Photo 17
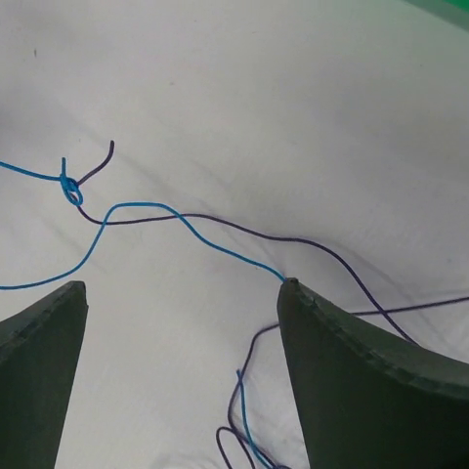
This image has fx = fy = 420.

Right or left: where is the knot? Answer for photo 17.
Left
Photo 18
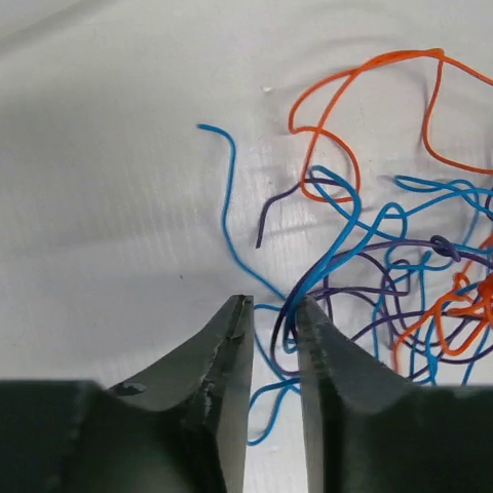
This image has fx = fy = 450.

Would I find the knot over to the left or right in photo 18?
Right
